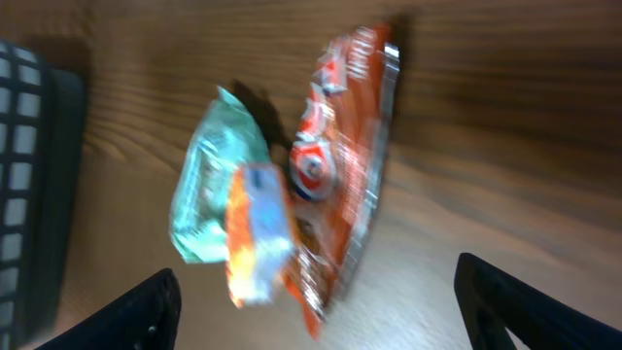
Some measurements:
Operator: Would the gripper have to move left or right to meet the pale green packet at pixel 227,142?
Robot: left
Operator: How far ahead, along the approach direction, is the pale green packet from the gripper fingers?
Robot: about 10.4 centimeters
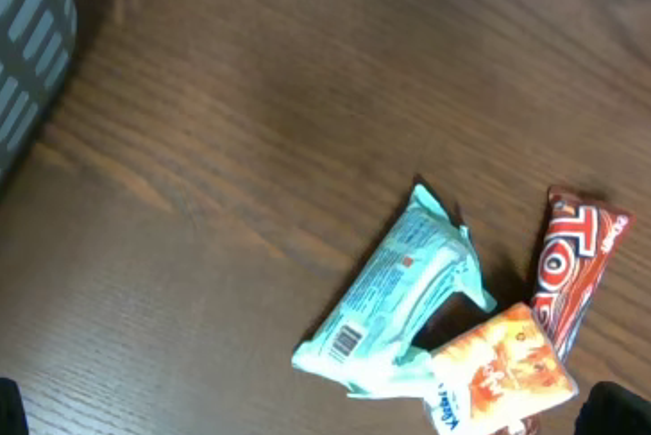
Operator: Would the gripper have to move left or right to meet the packet at pixel 422,267?
Robot: right
Operator: How far ahead, along the approach direction, is the packet at pixel 422,267 from the gripper fingers?
Robot: about 19.8 centimeters
